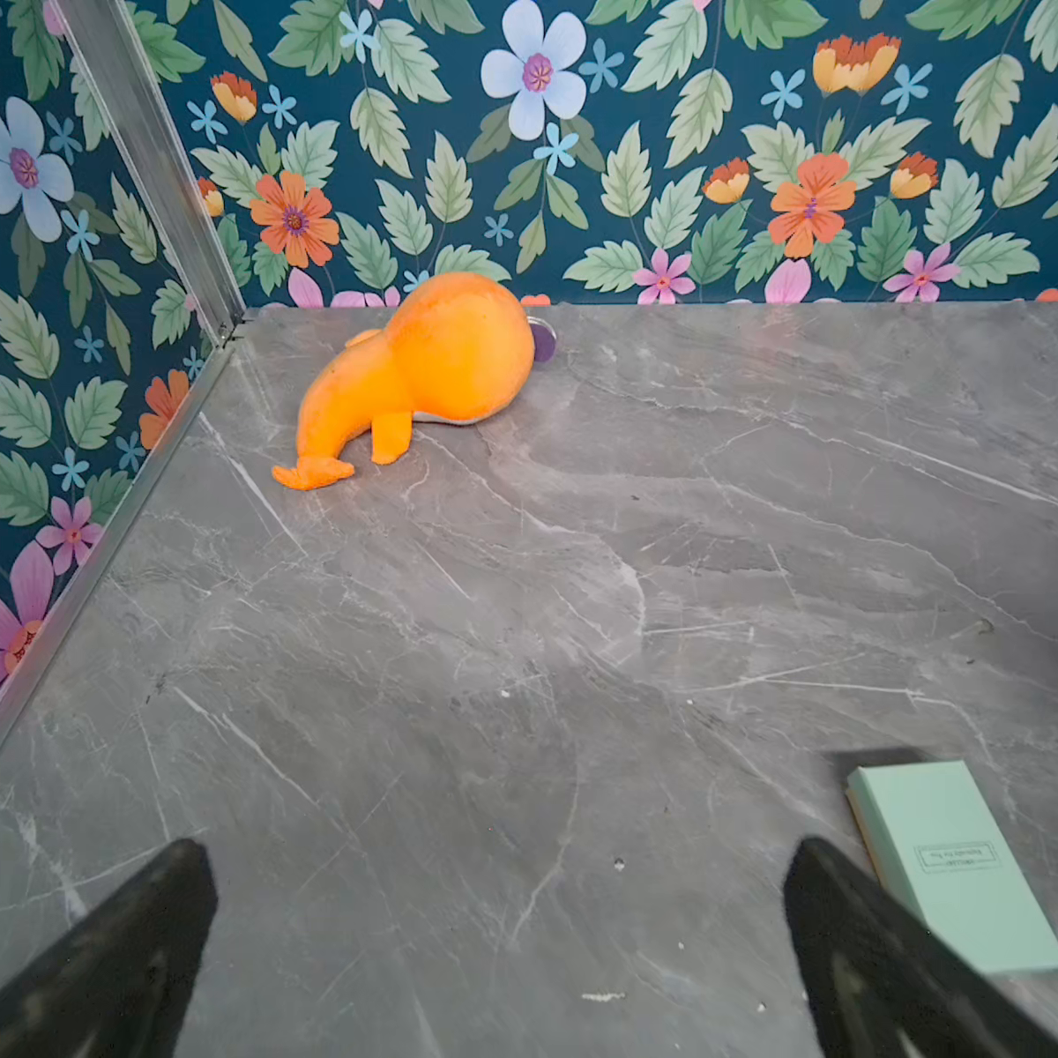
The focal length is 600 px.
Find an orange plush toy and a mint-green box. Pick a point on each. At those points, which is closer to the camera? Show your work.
Orange plush toy: at (445, 365), depth ≈ 44.2 cm
Mint-green box: at (939, 850), depth ≈ 26.5 cm
Compare the depths: 26.5 < 44.2
Closer to the camera: mint-green box
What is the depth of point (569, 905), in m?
0.29
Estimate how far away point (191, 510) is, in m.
0.46
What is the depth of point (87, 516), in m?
0.51
